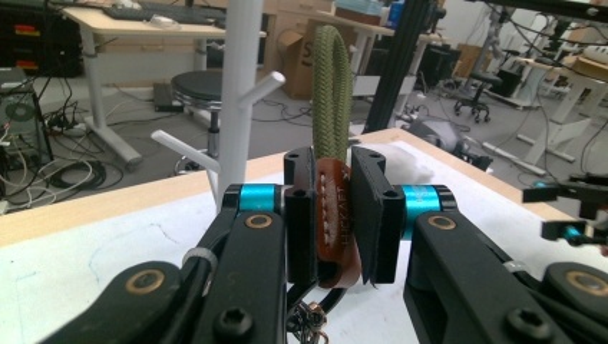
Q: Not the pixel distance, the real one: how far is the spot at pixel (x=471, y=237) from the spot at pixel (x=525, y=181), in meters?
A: 2.736 m.
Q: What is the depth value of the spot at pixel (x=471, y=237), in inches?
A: 2.7 in.
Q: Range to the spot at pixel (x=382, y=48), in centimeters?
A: 272.4 cm.
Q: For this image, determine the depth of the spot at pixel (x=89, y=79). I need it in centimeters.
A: 144.0 cm.
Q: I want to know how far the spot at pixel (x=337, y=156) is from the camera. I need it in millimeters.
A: 122 mm.
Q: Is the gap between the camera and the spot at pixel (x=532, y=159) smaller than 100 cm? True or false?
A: False.
